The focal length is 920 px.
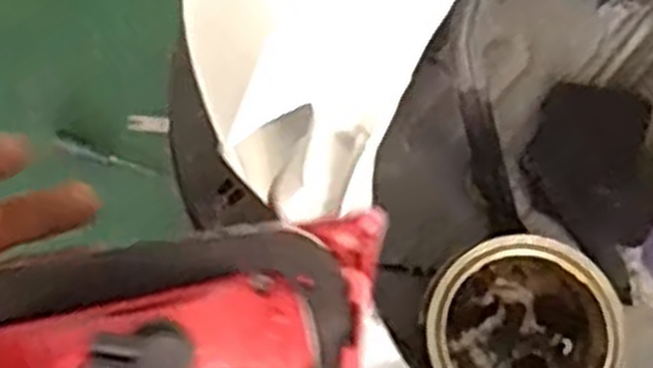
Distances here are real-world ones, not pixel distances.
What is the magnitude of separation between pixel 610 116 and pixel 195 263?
0.76 meters

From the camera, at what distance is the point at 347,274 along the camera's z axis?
322 millimetres

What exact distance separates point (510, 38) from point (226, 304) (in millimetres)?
817

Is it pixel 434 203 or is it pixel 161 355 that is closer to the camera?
pixel 161 355

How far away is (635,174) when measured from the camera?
957 millimetres

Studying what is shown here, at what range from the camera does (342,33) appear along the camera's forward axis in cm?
48.2

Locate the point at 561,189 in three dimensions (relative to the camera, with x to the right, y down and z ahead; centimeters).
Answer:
(24.3, 0.5, 96.7)

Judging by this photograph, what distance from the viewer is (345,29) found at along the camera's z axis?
481 millimetres

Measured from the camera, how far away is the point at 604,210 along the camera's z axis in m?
0.97

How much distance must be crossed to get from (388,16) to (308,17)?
41 mm

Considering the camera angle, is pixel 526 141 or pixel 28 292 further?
pixel 526 141

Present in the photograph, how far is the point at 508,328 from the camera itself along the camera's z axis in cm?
91.9

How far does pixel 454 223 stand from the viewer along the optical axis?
0.98m

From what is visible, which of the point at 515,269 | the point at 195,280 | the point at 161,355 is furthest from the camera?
the point at 515,269

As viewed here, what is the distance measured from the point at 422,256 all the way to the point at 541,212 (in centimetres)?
13.4

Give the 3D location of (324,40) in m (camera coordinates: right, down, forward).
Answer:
(-0.001, -0.076, 0.483)

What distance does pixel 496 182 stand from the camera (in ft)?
3.04

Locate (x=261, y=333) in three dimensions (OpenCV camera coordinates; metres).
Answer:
(-0.021, 0.049, 0.301)

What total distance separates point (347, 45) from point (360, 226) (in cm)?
18.2

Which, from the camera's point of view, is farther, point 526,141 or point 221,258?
point 526,141

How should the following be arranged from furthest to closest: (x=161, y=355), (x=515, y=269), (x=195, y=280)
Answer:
(x=515, y=269)
(x=195, y=280)
(x=161, y=355)

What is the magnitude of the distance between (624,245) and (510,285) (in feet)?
0.48

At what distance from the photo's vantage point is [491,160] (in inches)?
35.94
